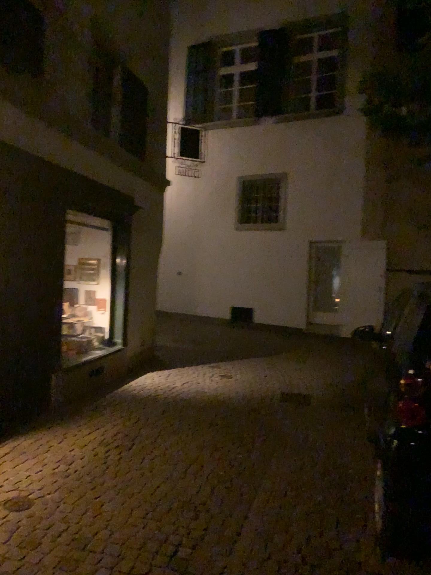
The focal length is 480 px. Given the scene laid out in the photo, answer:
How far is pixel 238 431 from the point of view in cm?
450

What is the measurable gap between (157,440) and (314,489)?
1.43 m

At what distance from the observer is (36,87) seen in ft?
13.5

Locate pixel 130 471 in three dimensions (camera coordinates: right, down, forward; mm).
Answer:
(-620, 1397, 3514)

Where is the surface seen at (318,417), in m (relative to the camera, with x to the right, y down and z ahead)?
(1.07, 1.40, 4.91)

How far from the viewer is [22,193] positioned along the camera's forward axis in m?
4.04

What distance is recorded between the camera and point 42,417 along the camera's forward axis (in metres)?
4.42

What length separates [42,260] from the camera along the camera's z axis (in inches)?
179

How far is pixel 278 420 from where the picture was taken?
4.85 metres

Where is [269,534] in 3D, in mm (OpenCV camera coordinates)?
(323, 1495, 2826)

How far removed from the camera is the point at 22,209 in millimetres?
4078

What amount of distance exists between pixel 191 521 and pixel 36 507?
37.4 inches

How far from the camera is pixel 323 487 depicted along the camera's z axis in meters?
3.46

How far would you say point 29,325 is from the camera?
170 inches

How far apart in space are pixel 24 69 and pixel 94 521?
140 inches

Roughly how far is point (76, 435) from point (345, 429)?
98.6 inches
